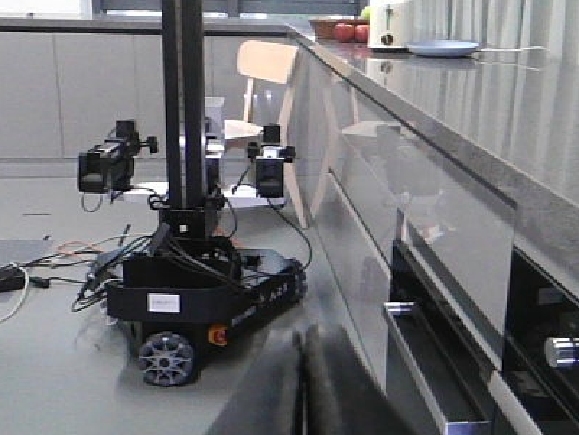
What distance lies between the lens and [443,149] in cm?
111.3

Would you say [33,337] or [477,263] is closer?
[477,263]

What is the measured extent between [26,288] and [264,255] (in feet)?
2.798

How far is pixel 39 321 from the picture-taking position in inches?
91.81

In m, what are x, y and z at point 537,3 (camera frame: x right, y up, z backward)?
(0.770, 0.663, -2.189)

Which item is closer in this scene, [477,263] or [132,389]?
[477,263]

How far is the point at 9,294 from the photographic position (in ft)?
8.314

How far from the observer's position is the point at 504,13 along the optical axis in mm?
2461

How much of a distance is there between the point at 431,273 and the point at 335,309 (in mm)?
1215

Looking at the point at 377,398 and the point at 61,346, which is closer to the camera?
the point at 377,398

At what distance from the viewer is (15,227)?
324.7 cm

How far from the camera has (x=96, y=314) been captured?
2.381m

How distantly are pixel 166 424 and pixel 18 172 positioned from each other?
2.640 m

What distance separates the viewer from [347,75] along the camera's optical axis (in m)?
1.941

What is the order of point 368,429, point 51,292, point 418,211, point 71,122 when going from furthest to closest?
point 71,122 → point 51,292 → point 418,211 → point 368,429

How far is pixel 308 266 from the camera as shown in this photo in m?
2.860

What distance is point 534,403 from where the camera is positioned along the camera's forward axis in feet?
2.700

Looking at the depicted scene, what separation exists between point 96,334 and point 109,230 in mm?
1035

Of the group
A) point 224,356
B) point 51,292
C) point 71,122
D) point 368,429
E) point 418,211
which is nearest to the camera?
point 368,429

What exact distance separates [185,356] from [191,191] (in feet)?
1.642

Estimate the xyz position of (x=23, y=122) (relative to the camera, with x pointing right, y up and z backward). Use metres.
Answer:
(-1.455, 0.525, -3.945)

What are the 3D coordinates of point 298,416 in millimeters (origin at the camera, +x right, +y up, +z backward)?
(1, -25, -91)

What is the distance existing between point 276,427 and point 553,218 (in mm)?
727
